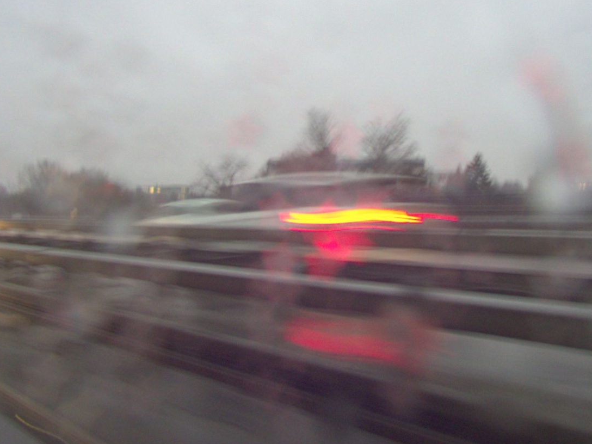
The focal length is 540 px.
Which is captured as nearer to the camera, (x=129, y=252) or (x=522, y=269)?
(x=522, y=269)

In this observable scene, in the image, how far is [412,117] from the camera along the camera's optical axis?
6.75m

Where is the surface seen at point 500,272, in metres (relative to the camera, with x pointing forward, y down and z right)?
(4.13, 0.37, 1.57)

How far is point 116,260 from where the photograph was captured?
26.5 feet

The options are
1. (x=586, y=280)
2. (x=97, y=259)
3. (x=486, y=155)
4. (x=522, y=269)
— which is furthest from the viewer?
(x=97, y=259)

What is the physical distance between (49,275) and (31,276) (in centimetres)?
59

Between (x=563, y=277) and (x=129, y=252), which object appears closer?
(x=563, y=277)

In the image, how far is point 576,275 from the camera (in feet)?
12.3

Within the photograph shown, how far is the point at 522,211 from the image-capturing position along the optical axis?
12.0ft

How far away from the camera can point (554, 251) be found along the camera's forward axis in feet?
11.5

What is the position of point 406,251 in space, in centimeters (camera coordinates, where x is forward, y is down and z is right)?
(445, 23, 91)

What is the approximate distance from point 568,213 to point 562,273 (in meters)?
0.55

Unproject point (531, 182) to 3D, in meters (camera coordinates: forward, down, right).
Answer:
(3.39, -0.25, 1.50)

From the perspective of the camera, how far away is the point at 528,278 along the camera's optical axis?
3.94 m

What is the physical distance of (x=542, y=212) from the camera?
355 cm

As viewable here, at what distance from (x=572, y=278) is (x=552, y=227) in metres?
0.52

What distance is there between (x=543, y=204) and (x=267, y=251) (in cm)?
523

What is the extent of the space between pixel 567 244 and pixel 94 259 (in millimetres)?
6492

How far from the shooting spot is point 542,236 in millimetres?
3465

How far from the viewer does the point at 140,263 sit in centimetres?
773

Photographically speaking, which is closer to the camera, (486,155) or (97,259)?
(486,155)

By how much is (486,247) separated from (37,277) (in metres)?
8.03

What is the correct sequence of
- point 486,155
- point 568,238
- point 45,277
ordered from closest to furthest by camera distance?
point 568,238, point 486,155, point 45,277
